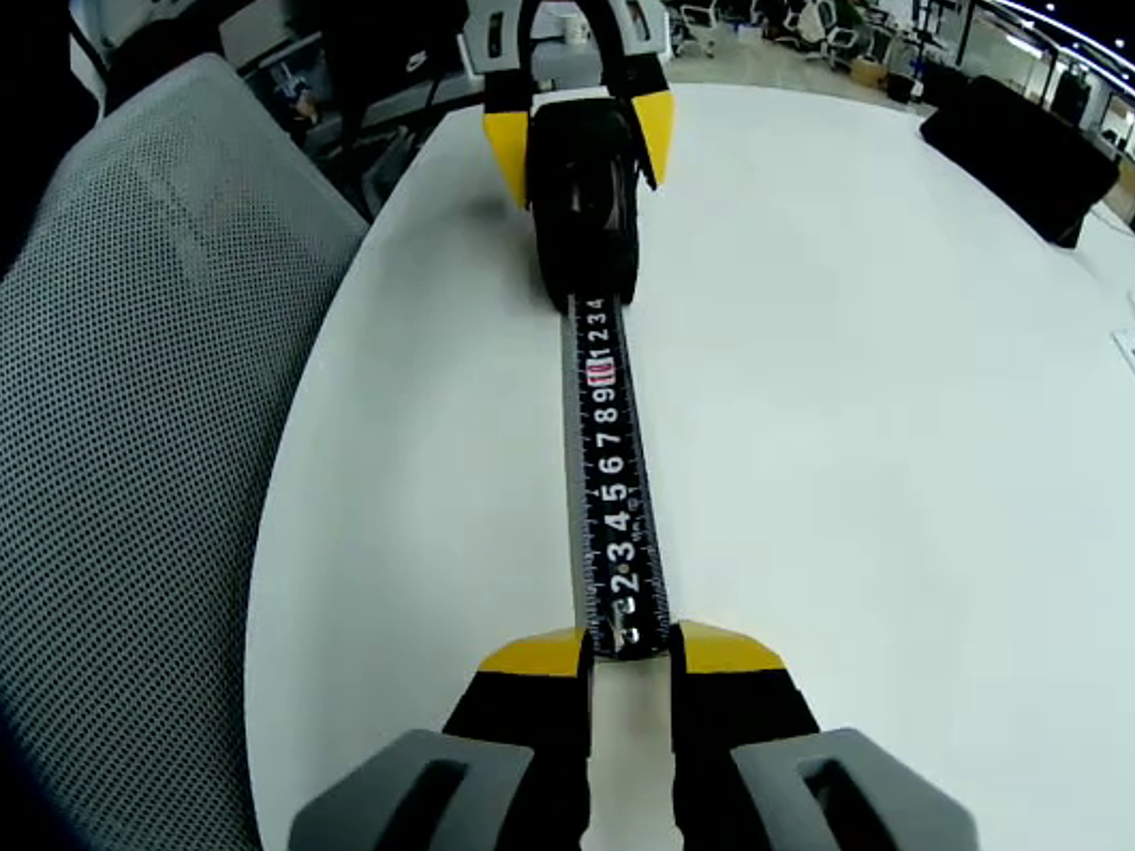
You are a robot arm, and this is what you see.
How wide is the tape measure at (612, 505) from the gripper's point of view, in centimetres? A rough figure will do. I'd say 2 cm.
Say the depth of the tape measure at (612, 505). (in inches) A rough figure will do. About 6 in.
